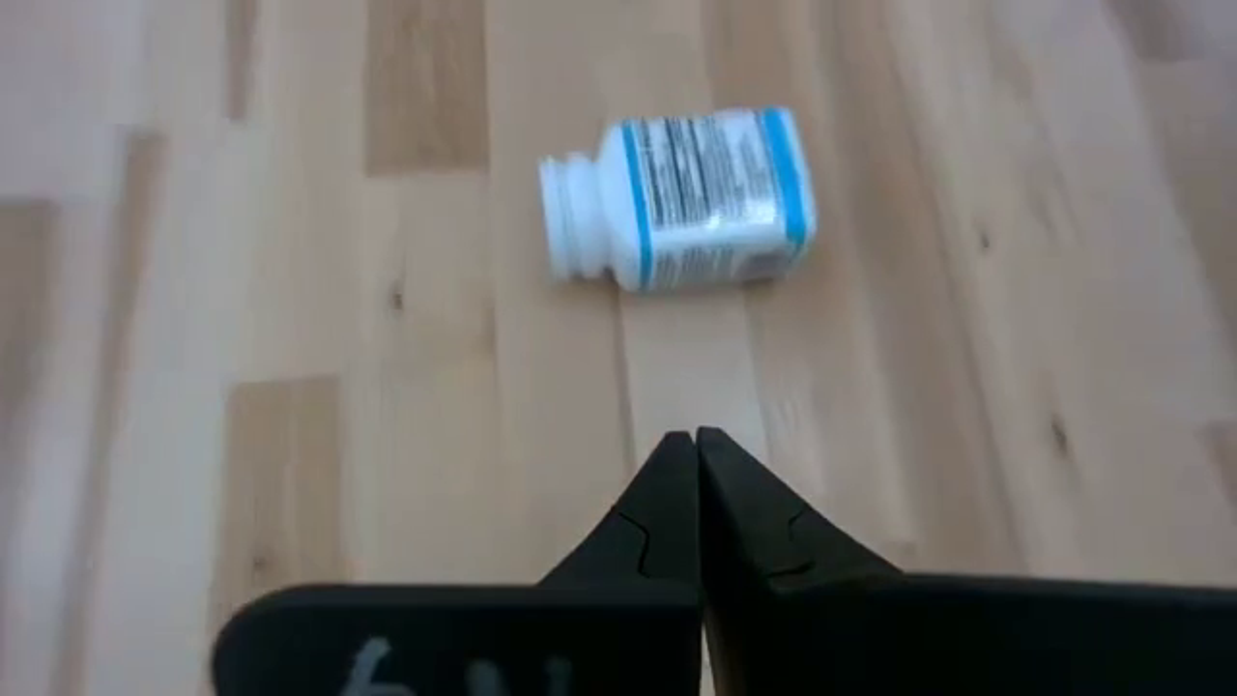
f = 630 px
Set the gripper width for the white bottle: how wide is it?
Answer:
5.2 cm
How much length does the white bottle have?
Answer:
8.1 cm
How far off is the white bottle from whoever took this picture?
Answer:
18.8 cm
